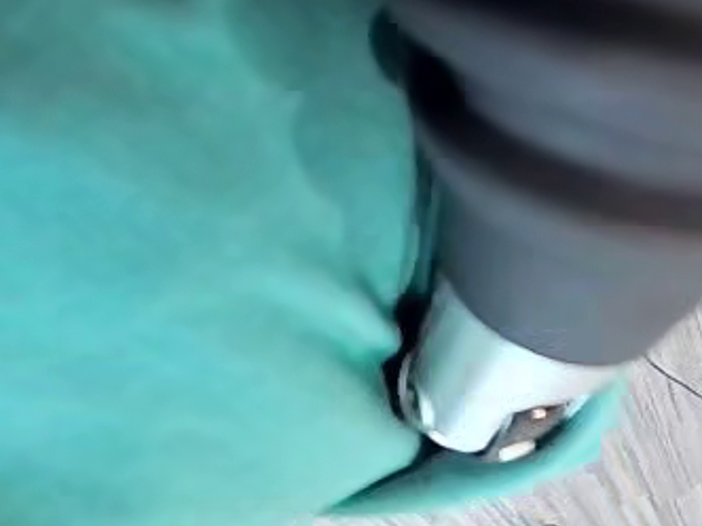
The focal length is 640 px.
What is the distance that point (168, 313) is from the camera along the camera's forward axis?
0.061 m

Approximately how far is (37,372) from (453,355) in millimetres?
44

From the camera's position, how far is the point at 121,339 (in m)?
0.062

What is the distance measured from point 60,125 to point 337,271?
0.030m

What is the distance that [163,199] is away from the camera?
0.182 feet

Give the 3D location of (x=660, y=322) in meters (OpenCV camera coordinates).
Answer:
(0.033, 0.006, 0.068)

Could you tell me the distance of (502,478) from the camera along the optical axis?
8.7 centimetres

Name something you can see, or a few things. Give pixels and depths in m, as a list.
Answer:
- teal cloth (13,233): 0.055 m

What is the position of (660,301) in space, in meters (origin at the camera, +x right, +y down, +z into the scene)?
(0.031, 0.004, 0.065)

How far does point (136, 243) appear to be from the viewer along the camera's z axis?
0.183 feet

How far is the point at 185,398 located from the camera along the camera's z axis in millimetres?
68

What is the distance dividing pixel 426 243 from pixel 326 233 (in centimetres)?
1.4

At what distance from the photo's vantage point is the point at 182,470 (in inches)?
2.87

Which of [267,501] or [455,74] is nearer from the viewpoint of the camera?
[455,74]

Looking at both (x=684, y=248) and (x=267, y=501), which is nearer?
(x=684, y=248)

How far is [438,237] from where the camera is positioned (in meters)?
0.069

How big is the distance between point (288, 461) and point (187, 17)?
0.052m

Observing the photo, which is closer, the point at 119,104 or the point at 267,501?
the point at 119,104
